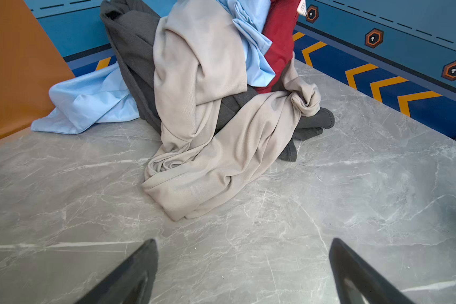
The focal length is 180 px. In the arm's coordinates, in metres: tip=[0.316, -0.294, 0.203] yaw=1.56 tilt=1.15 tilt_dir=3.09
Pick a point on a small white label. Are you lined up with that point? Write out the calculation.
Small white label: at (301, 8)
Where the gripper would land if lowered vertically: (230, 282)
Gap right in the image ≈ 0.102 m
Gap up in the image ≈ 0.355 m
Image right, in the arm's axes = (cos(yaw), sin(yaw)) = (cos(1.56), sin(1.56)) = (0.011, 1.000)
Image up, in the arm's axes = (-sin(yaw), cos(yaw)) = (-1.000, 0.011)
Move = gap right × image right + gap up × image up = 0.102 × (0.011, 1.000) + 0.355 × (-1.000, 0.011) = (-0.354, 0.106) m
Goal = tip + move = (0.316, -0.294) + (-0.354, 0.106) = (-0.038, -0.188) m
Distance to move = √((-0.354)² + 0.106²) = 0.370 m
Lined up (within 0.02 m)? 0.370 ≥ 0.02, so no
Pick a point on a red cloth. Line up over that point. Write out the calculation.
Red cloth: at (281, 46)
Where the gripper would land if lowered vertically: (230, 282)
Gap right in the image ≈ 0.068 m
Gap up in the image ≈ 0.296 m
Image right, in the arm's axes = (cos(yaw), sin(yaw)) = (cos(1.56), sin(1.56)) = (0.011, 1.000)
Image up, in the arm's axes = (-sin(yaw), cos(yaw)) = (-1.000, 0.011)
Move = gap right × image right + gap up × image up = 0.068 × (0.011, 1.000) + 0.296 × (-1.000, 0.011) = (-0.295, 0.071) m
Goal = tip + move = (0.316, -0.294) + (-0.295, 0.071) = (0.021, -0.223) m
Distance to move = √((-0.295)² + 0.071²) = 0.303 m
Already lined up (within 0.02 m)? 0.303 ≥ 0.02, so no
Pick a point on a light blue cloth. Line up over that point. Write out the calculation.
Light blue cloth: at (91, 99)
Where the gripper would land if lowered vertically: (230, 282)
Gap right in the image ≈ -0.260 m
Gap up in the image ≈ 0.244 m
Image right, in the arm's axes = (cos(yaw), sin(yaw)) = (cos(1.56), sin(1.56)) = (0.011, 1.000)
Image up, in the arm's axes = (-sin(yaw), cos(yaw)) = (-1.000, 0.011)
Move = gap right × image right + gap up × image up = -0.260 × (0.011, 1.000) + 0.244 × (-1.000, 0.011) = (-0.247, -0.257) m
Goal = tip + move = (0.316, -0.294) + (-0.247, -0.257) = (0.069, -0.551) m
Distance to move = √((-0.247)² + (-0.257)²) = 0.356 m
Already lined up (within 0.02 m)? 0.356 ≥ 0.02, so no
